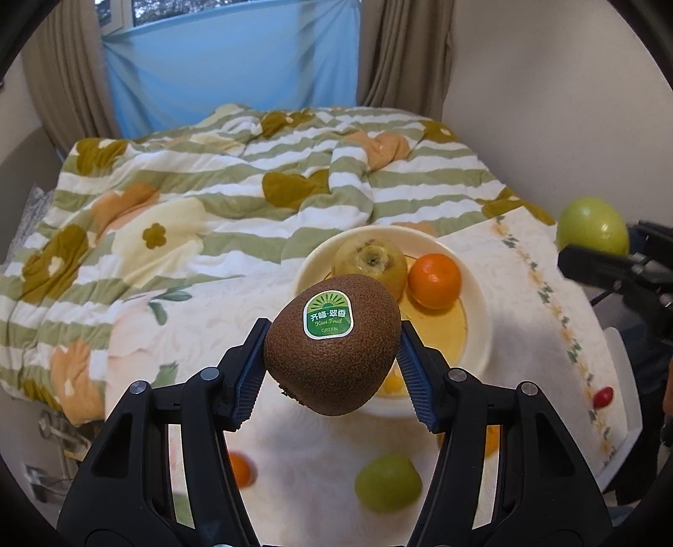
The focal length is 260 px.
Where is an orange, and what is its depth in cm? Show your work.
Pixel: (433, 280)
Edges: (434, 253), (434, 309)
Apparent size = 309 - 253 = 56 px
Physical size ~ 5.5 cm
Distance from the camera = focal length * physical size / apparent size = 260 * 5.5 / 56 = 25.5 cm
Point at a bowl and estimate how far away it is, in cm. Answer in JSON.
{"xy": [473, 356], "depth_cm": 20.7}
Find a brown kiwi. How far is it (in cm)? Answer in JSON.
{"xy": [332, 377], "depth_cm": 8.2}
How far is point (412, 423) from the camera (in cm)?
18.9
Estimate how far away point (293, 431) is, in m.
0.184
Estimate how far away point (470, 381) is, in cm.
6.8
